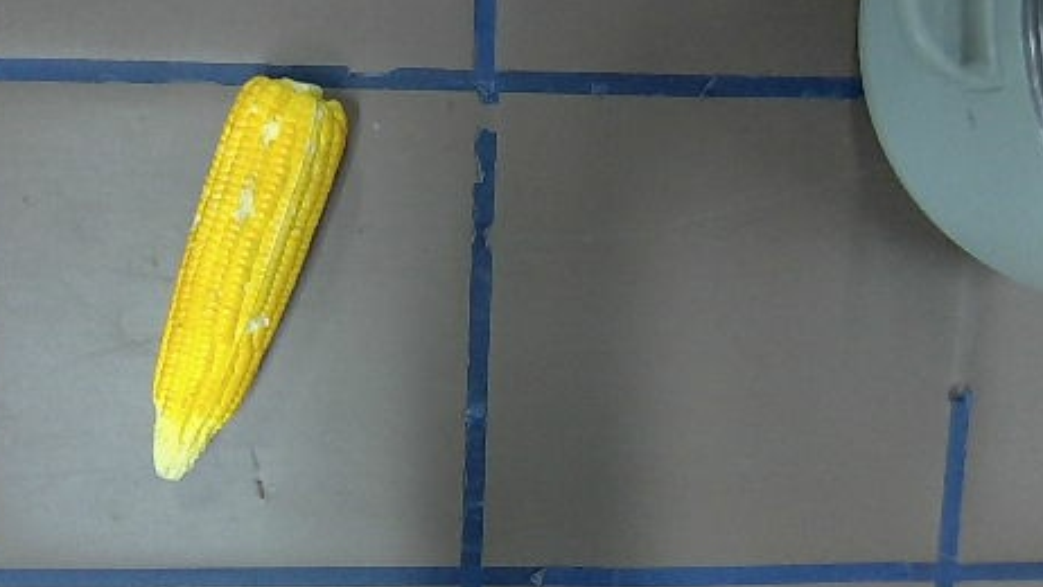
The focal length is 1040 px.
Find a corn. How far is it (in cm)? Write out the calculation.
Location: (278, 152)
Opposite edges: (165, 478), (303, 83)
Size in pixels = sqrt((303 - 165)^2 + (478 - 83)^2) = 418 px
Physical size: about 18.6 cm
Depth = focal length * physical size / size in pixels = 1040 * 18.6 / 418 = 46.3 cm
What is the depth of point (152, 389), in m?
0.49
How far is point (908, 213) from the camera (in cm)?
50.0
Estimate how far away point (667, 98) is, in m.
0.49
